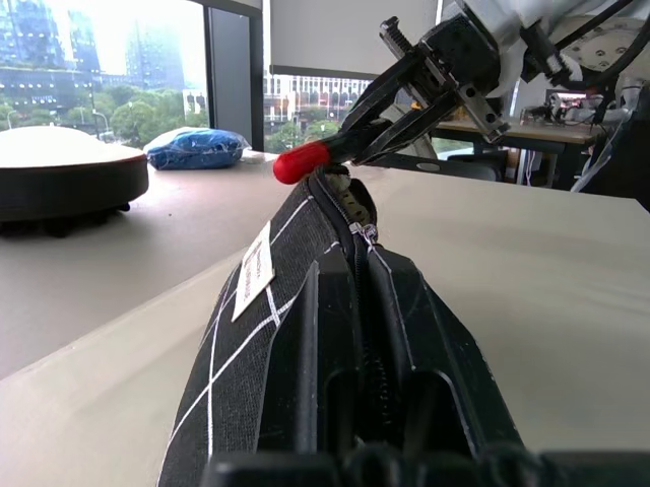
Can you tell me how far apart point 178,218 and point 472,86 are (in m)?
0.331

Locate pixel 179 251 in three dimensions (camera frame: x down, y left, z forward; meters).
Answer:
(0.004, 0.132, 0.362)

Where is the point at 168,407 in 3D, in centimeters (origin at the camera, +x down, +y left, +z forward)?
(7.7, 7.5, 19.1)

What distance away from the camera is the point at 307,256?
0.136 meters

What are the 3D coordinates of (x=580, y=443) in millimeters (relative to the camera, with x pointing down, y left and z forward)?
(90, -117, 180)

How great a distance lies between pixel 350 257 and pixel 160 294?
22.0cm

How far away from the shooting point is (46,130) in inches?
17.59

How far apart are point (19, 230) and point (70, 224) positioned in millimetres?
43

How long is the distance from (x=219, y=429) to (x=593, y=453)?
9.9 cm

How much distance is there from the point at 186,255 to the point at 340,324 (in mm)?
315

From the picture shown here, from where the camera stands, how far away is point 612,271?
1.159 ft

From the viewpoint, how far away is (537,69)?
25.1cm

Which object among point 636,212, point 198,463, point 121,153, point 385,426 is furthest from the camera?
point 636,212

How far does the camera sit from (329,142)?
8.95 inches

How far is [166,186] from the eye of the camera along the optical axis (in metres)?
0.568

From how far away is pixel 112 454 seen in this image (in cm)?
16.5

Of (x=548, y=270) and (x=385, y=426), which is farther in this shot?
(x=548, y=270)

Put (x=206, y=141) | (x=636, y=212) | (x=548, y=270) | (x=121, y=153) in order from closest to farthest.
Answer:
(x=548, y=270)
(x=121, y=153)
(x=636, y=212)
(x=206, y=141)

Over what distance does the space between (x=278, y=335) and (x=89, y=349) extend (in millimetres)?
208

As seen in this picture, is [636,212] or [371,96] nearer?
[371,96]

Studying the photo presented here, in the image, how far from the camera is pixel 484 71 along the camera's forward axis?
9.15 inches

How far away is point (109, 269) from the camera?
1.053ft

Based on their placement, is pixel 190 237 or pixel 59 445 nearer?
pixel 59 445
